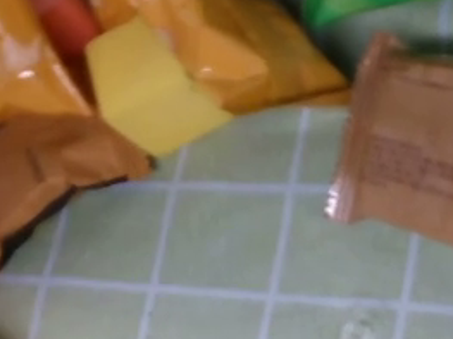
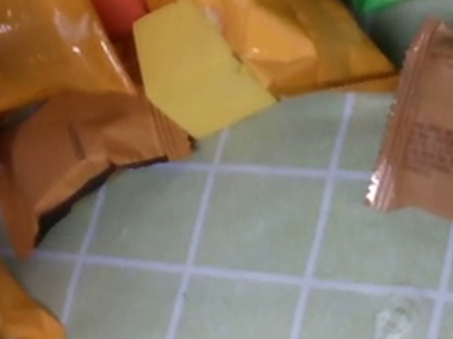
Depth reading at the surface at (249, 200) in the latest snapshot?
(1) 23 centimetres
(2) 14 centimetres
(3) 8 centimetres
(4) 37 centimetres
4
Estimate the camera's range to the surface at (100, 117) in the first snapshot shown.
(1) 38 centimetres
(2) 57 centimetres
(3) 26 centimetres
1
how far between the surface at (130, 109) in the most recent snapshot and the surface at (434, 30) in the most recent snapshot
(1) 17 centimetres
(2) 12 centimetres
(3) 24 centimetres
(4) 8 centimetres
2
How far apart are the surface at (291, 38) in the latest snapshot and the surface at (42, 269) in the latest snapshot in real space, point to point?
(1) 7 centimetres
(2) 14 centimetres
2
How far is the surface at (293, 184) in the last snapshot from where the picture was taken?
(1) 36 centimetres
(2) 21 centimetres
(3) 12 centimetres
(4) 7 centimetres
1
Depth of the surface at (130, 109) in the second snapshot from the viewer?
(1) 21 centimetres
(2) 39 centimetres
2
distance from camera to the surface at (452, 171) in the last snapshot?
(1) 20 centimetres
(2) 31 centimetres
2
